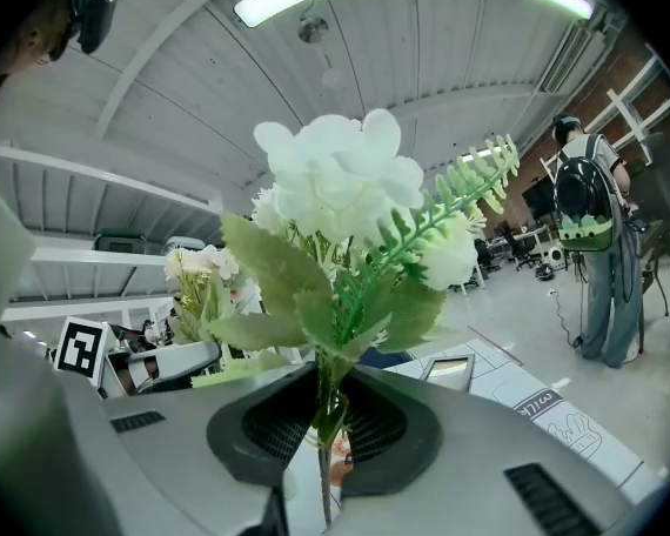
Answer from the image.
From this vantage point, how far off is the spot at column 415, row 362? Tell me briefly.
About 1.5 ft.

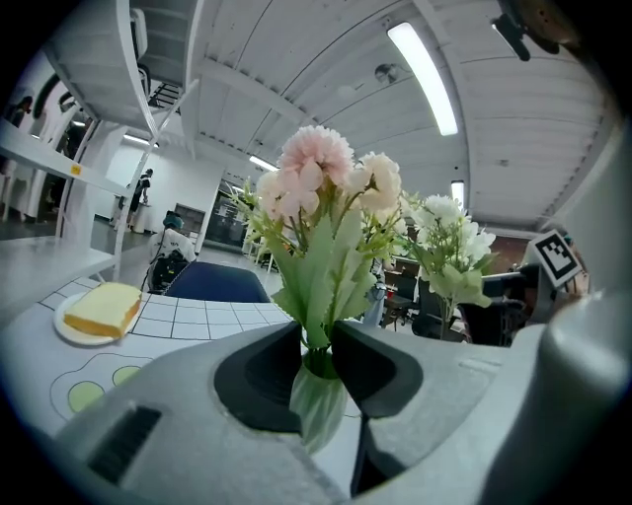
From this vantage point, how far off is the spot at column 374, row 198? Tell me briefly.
About 0.3 ft.

